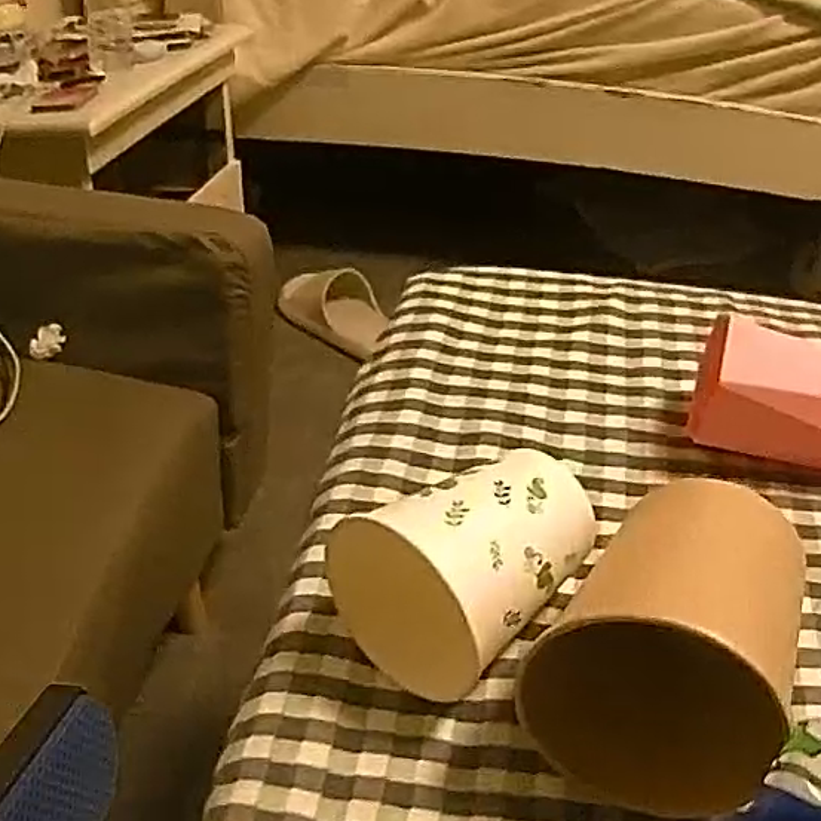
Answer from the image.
To slide the pink faceted cup at pixel 792,397 until it touches the white leaf-print cup at pixel 465,567, which way, right or left, must the pink faceted cup at pixel 792,397 be pushed as seen in the image?
1) left
2) right
1) left
Does a push to the right in the image carry the white leaf-print cup at pixel 465,567 away from or toward the pink faceted cup at pixel 792,397?
1) away from
2) toward
2) toward
